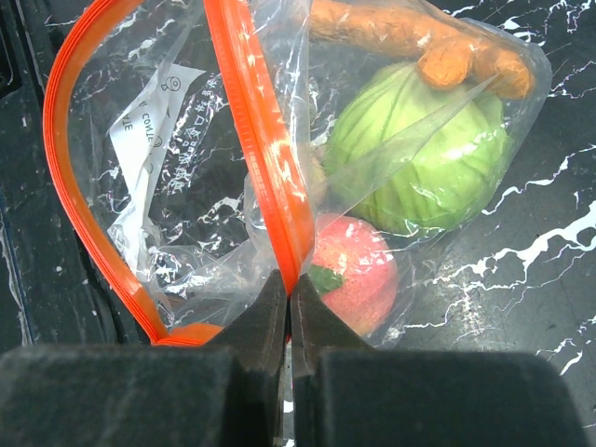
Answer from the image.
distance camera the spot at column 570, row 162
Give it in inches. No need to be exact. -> 10 in
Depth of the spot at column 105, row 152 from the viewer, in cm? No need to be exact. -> 34 cm
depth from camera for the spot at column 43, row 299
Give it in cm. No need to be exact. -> 33 cm
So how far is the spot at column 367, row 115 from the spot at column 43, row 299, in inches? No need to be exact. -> 12 in
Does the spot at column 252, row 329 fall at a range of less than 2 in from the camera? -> No
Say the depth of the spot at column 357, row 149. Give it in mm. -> 212 mm
